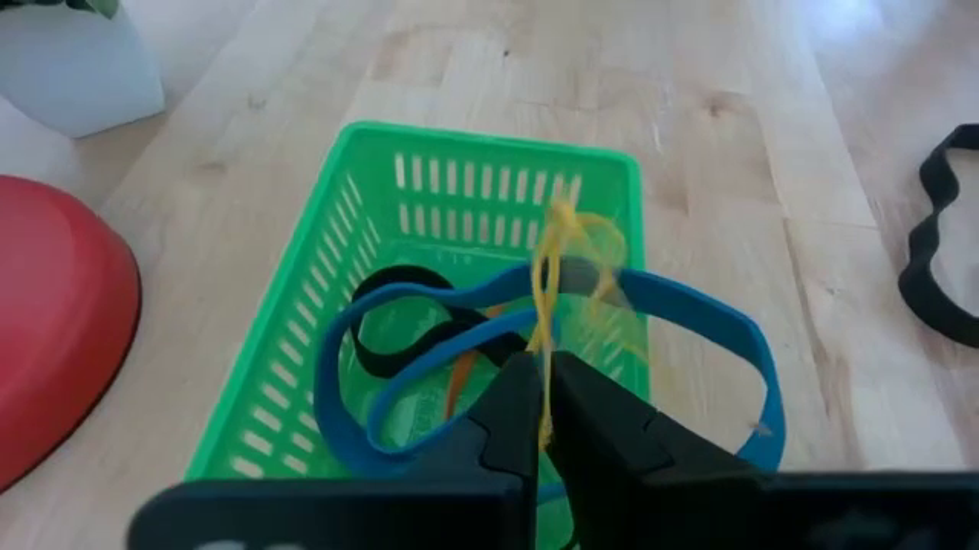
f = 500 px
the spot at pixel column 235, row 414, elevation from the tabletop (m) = 0.054
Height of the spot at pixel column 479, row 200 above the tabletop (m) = 0.029
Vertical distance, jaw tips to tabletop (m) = 0.081
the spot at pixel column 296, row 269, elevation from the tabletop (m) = 0.054
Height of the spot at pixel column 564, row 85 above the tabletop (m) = 0.000
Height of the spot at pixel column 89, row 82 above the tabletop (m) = 0.031
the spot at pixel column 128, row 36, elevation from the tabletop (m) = 0.047
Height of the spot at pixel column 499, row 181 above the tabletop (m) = 0.039
